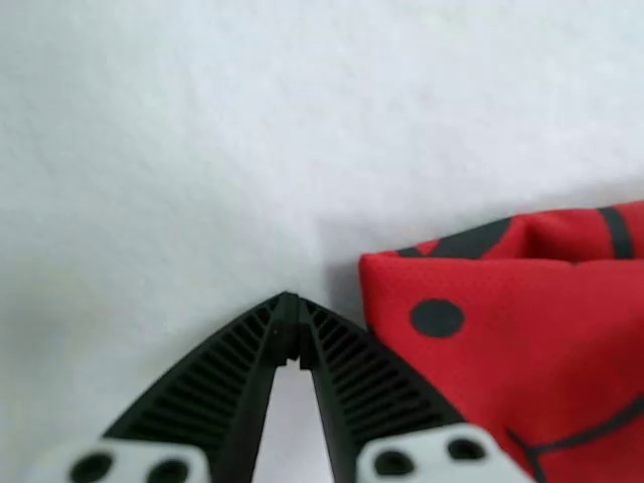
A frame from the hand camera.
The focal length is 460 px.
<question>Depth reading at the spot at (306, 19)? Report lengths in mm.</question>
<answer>105</answer>
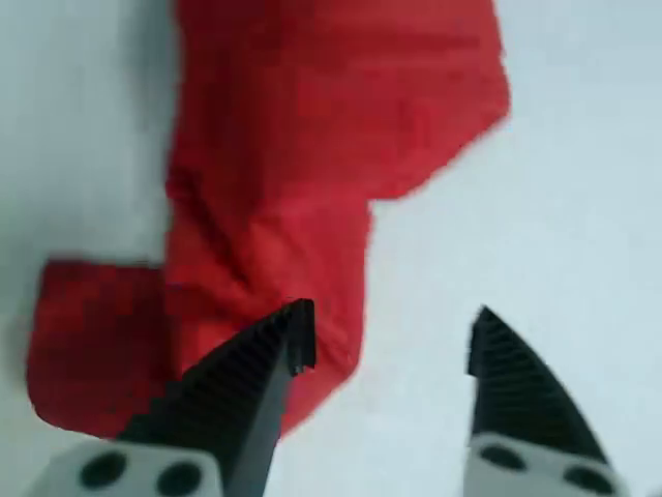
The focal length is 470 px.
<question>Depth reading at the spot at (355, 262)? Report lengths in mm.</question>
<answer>219</answer>
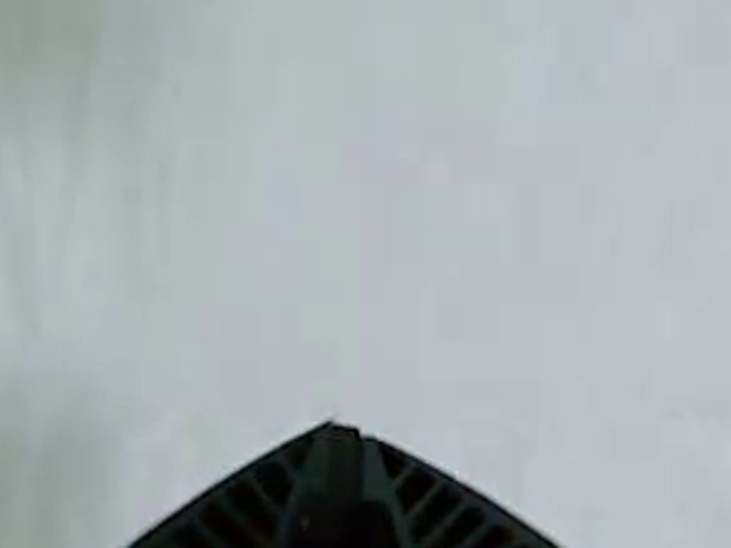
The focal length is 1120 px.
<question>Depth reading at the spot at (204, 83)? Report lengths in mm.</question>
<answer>165</answer>
